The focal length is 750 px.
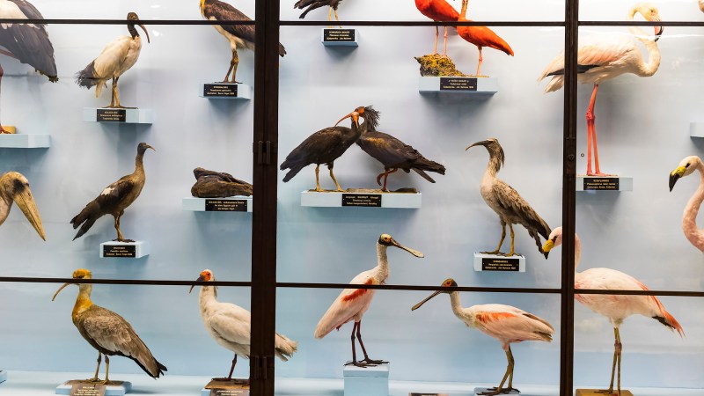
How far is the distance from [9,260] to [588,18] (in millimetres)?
2724

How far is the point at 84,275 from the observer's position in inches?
129

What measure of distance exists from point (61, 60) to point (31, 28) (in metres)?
0.19

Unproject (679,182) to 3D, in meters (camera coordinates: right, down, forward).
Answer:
(1.40, -0.07, 3.19)

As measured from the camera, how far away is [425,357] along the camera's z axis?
326cm

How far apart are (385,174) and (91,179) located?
4.25ft

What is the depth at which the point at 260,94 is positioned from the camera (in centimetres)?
316

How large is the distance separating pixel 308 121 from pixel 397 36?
0.53 m

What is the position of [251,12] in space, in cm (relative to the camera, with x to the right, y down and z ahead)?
(-43, -79, 319)

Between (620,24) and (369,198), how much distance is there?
4.25 ft

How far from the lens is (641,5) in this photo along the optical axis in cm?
319

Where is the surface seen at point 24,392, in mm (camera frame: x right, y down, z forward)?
(-1430, 847, 3260)

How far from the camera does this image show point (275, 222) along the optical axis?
3.17m

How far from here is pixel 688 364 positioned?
127 inches

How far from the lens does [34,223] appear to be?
3.32 meters

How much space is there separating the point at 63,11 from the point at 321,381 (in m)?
1.98

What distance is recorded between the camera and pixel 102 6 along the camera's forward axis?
3275mm

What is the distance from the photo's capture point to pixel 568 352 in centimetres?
314
